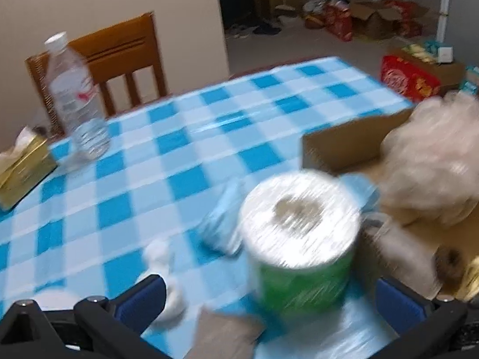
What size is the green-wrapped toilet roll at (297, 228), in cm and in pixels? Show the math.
Actual size ≈ 14.2 cm
Edges: (278, 316), (310, 170)
Size in pixels = sqrt((310 - 278)^2 + (316 - 170)^2) = 149 px
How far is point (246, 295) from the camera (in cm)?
33.0
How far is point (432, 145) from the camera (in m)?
0.317
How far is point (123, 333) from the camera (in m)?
0.075
